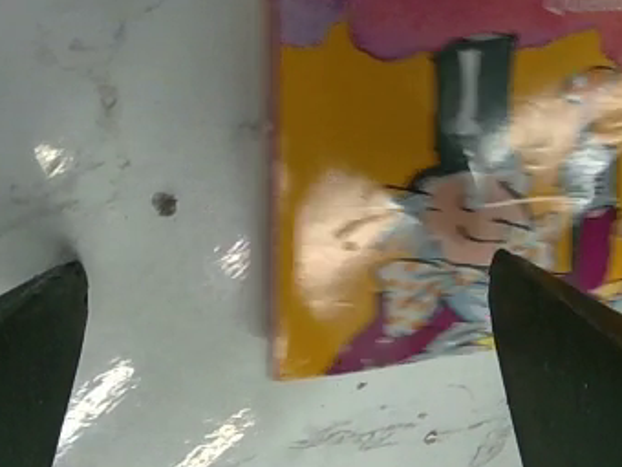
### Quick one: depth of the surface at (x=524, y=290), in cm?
~12.8 centimetres.

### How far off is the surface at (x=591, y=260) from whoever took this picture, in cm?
~16.3 centimetres.

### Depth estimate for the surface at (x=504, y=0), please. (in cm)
~12.2 centimetres.

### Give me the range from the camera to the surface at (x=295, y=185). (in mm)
~140 millimetres.

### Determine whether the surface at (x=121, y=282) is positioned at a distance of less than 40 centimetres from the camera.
Yes.

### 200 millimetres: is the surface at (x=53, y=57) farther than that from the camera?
No.

